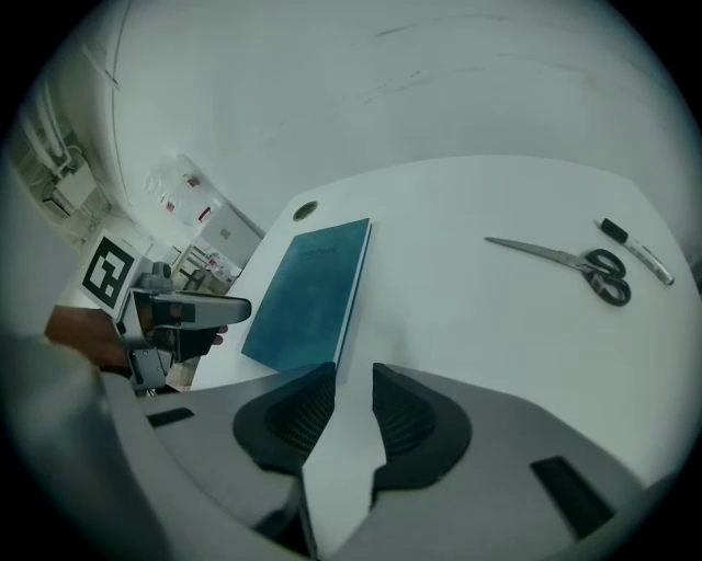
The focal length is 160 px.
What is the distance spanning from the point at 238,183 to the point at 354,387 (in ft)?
3.431

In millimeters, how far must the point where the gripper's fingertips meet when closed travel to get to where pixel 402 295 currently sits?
85

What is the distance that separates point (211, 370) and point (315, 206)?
387mm

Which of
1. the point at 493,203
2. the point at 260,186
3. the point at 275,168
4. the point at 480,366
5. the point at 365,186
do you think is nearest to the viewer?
the point at 480,366

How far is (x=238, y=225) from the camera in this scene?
0.950 metres

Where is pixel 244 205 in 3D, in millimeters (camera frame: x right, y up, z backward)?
(-658, 459, -854)

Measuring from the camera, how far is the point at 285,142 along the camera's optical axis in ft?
1.602

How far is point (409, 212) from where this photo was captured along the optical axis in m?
0.217

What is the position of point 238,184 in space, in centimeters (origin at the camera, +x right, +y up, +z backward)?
(-61.3, 51.9, -71.7)

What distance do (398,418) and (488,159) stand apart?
1.326 ft

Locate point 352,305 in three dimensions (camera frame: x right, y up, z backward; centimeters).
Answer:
(0.0, -2.6, -17.2)

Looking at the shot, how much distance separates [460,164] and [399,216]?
178 millimetres

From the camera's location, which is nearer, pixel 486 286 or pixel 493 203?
pixel 486 286

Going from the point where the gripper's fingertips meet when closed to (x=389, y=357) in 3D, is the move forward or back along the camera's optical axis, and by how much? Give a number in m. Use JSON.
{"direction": "forward", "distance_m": 0.026}

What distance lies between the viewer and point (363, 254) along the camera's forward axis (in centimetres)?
19.8

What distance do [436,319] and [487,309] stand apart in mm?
46

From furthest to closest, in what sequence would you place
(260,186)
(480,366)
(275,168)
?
(260,186) > (275,168) > (480,366)

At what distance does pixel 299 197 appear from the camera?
43.0 centimetres

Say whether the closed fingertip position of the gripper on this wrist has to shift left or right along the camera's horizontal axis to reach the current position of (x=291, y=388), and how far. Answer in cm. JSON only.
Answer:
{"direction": "left", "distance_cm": 2.1}

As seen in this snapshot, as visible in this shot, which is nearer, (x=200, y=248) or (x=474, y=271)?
(x=474, y=271)

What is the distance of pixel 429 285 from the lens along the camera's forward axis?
0.497ft

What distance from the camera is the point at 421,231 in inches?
7.48

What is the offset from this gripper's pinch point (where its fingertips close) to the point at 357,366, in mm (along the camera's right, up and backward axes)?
(11, -24, -33)

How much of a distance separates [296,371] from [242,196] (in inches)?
41.99

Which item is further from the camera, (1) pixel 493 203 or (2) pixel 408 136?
(2) pixel 408 136

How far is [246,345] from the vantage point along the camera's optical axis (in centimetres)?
19.4

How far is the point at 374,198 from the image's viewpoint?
10.65 inches
